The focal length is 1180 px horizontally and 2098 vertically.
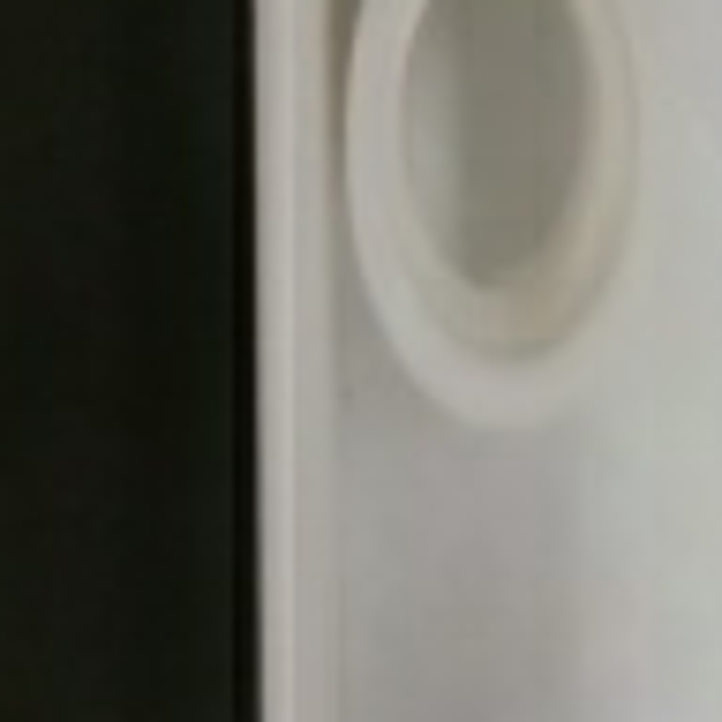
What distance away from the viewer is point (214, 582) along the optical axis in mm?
153

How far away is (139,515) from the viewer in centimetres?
15.3

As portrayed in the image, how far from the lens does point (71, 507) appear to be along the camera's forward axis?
0.153 m

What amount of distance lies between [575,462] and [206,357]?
4.7 cm

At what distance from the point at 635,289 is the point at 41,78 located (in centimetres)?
7.4

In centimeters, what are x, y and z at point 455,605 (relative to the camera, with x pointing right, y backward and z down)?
(1.2, -15.1, 1.7)

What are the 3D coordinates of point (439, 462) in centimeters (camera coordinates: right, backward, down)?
(1.0, -14.9, 0.7)

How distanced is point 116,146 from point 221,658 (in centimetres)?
3.9

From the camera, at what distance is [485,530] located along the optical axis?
5.91 inches

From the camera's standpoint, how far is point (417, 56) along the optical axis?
144mm

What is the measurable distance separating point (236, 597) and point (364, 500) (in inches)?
0.70

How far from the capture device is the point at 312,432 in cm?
14.9

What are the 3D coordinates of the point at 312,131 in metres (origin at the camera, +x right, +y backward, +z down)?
(-0.006, -0.145, -0.016)

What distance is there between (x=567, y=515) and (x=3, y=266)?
0.072 m

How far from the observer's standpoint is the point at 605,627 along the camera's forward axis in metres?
0.151

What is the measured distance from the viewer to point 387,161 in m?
0.140

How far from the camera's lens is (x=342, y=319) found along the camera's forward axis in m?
0.148

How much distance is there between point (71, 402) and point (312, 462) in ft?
0.100
